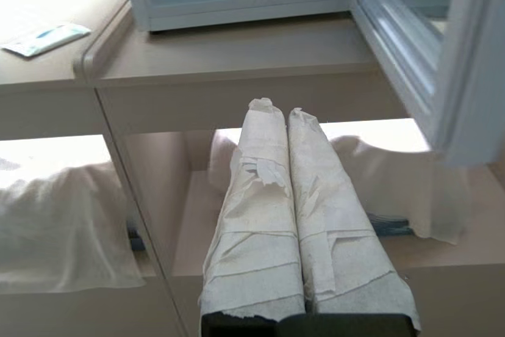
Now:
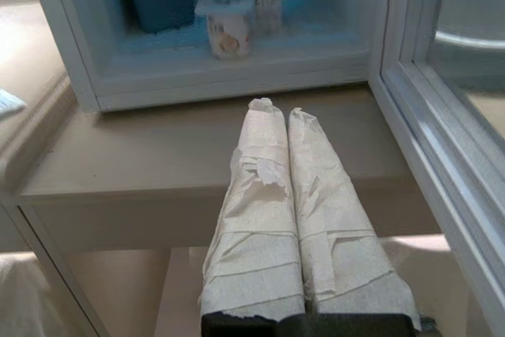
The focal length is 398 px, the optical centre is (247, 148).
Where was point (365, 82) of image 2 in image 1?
[348, 11]
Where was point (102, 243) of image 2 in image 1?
[155, 124]
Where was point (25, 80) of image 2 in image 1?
[86, 16]
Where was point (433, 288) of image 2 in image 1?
[405, 187]
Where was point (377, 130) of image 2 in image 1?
[354, 39]
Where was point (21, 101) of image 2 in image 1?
[86, 28]
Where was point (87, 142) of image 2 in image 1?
[143, 51]
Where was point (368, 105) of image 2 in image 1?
[352, 29]
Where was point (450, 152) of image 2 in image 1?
[394, 30]
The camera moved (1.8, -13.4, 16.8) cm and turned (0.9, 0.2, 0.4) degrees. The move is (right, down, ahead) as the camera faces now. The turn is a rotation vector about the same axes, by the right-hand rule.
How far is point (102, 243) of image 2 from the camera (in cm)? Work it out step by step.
Same point in image 1: (155, 124)
Lens distortion: small
Without the rotation = (155, 124) rotated by (-0.9, -0.2, -0.4) degrees = (153, 131)
Disparity in y = 131 − 243 = -112 px
Pixels from centre = 131 − 148 = -17 px
Depth = (focal length × move down − pixels from centre × move ahead) / disparity = (398 × (-13.4) − (-17) × 16.8) / (-112) = (-5333.2 − (-285.6)) / (-112) = -5047.6 / (-112) = 45.1 cm
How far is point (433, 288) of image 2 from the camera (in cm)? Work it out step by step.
Same point in image 1: (405, 187)
Lens distortion: small
Without the rotation = (405, 187) rotated by (-0.9, -0.2, -0.4) degrees = (404, 192)
Disparity in y = 192 − 288 = -96 px
Pixels from centre = 192 − 148 = 44 px
Depth = (focal length × move down − pixels from centre × move ahead) / disparity = (398 × (-13.4) − 44 × 16.8) / (-96) = (-5333.2 − 739.2) / (-96) = -6072.4 / (-96) = 63.3 cm
